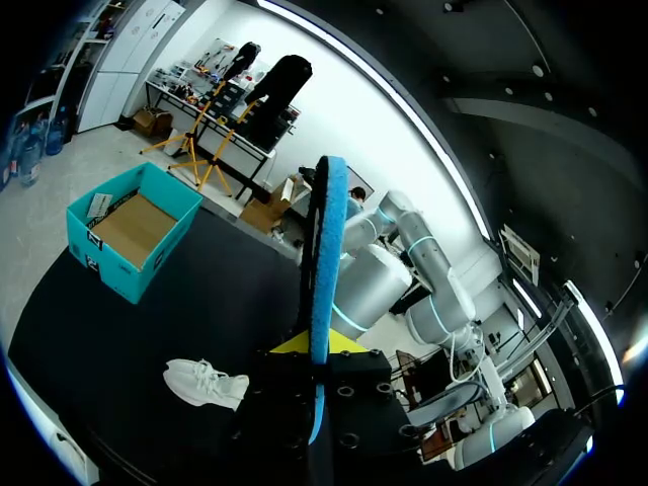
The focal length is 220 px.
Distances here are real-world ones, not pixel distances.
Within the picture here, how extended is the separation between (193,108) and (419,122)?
9.784ft

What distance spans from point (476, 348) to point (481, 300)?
6159 mm

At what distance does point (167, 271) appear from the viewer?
1.744 feet

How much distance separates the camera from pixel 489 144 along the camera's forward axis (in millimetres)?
2320

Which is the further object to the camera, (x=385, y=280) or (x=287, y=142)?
(x=287, y=142)

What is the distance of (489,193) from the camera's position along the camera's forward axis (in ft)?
9.486

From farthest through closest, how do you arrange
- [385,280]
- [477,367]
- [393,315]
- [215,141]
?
[393,315], [215,141], [477,367], [385,280]

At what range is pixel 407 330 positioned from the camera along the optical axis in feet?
11.607

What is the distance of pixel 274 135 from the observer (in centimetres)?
233.7

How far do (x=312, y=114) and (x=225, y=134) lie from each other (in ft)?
4.324

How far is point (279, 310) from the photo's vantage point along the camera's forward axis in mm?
792

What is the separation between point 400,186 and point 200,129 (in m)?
3.325

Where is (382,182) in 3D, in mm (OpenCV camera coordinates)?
(956, -1046, 3208)

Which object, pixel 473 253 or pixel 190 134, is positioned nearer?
pixel 190 134

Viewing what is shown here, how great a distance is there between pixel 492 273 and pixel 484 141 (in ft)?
10.995

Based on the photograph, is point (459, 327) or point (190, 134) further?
point (190, 134)

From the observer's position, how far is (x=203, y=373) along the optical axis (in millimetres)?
362

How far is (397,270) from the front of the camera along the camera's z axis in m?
0.295

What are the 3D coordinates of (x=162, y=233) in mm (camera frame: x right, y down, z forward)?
(-558, -53, 596)

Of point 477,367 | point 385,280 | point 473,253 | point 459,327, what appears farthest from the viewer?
point 473,253

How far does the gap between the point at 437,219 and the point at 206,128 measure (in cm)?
431.9

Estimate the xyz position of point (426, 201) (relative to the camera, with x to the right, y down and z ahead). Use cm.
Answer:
(186.3, -82.7, 343.2)

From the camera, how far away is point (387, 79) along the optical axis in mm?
1994
